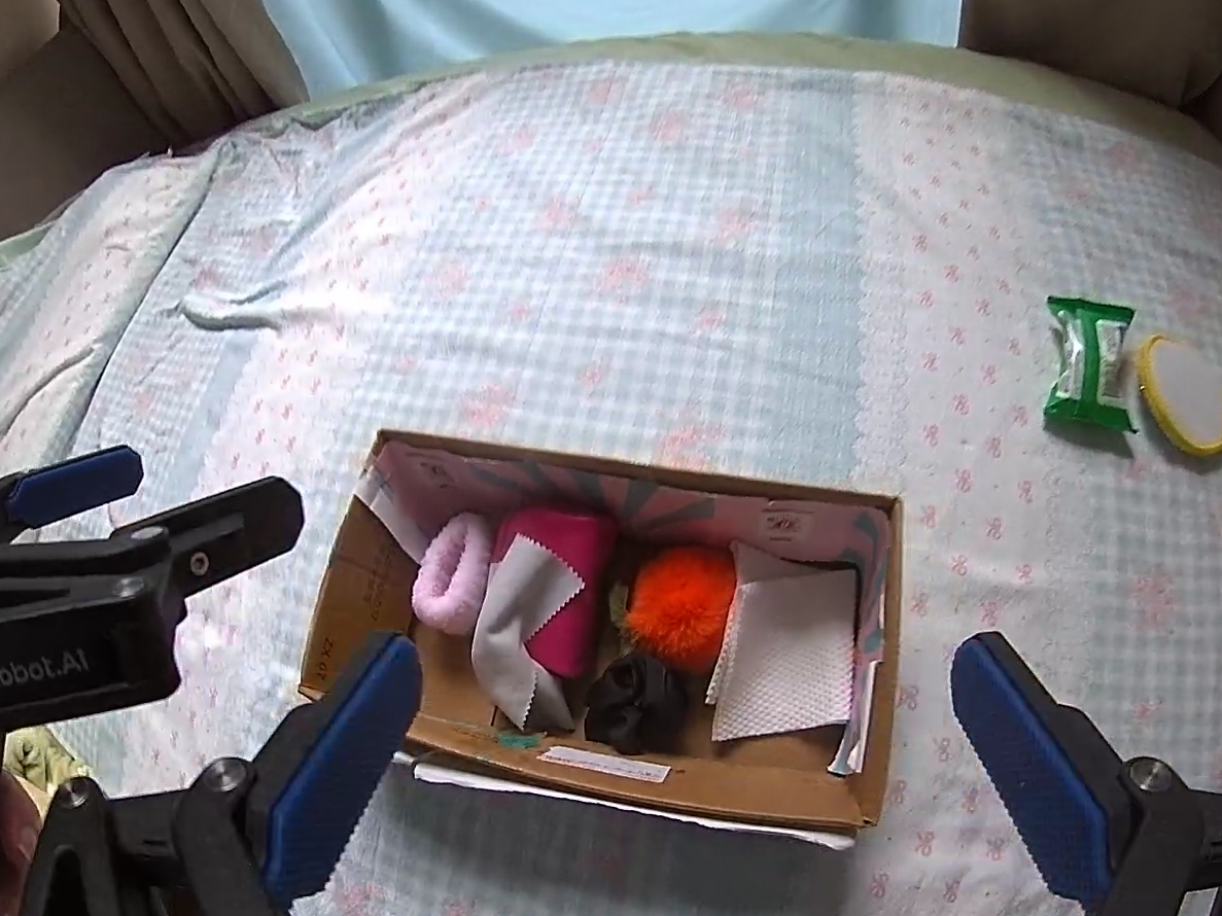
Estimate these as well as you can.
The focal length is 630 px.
Operator: I need the width of the orange pompom at [681, 591]. No need to be exact.
Robot: 6 centimeters
Operator: For my depth test, please say which of the grey cloth at [511, 632] and the bed at [681, 272] is the farther object.
A: the bed
B: the grey cloth
Robot: A
Operator: Could you estimate how far the white textured cloth at [783, 663] is from the camera?
A: 171 centimeters
B: 37 centimeters
C: 80 centimeters
Robot: B
